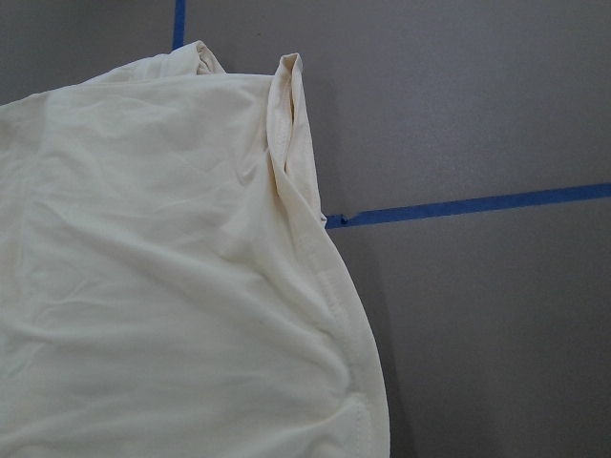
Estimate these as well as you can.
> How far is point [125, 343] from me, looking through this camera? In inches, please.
10.9in
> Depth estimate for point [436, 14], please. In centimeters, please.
36.6cm
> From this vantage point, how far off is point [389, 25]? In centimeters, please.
36.9cm
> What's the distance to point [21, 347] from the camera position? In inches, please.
11.2in
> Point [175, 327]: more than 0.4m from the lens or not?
no
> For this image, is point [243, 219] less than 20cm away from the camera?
no
